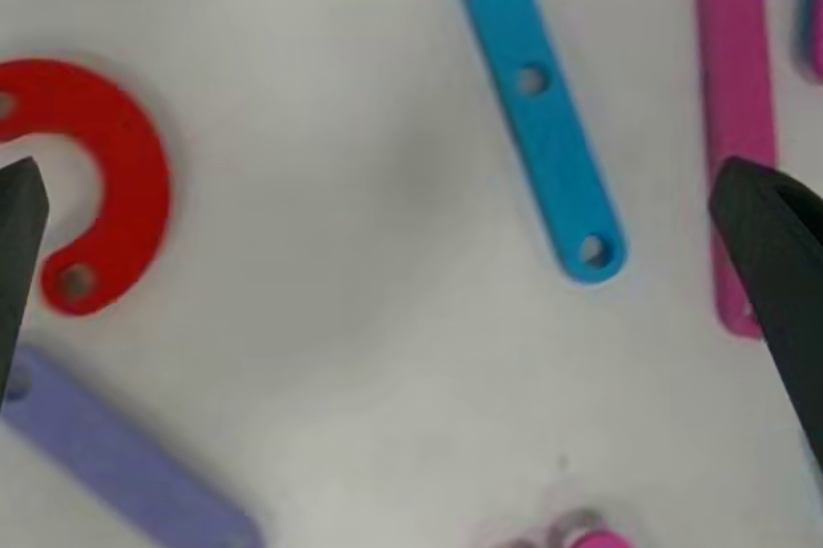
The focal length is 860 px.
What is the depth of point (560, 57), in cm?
24.6
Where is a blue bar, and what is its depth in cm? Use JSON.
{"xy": [529, 76], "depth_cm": 24.2}
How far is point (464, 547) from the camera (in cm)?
23.0
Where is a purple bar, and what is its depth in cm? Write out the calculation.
Position in the image: (130, 475)
Opposite edges: (105, 503), (156, 438)
Span in the image = sqrt((156 - 105)^2 + (503 - 438)^2) = 83 px
Actual span: about 2.0 cm
Distance = focal length * actual span / span in the image = 860 * 2.0 / 83 = 20.7 cm
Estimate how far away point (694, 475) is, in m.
0.238
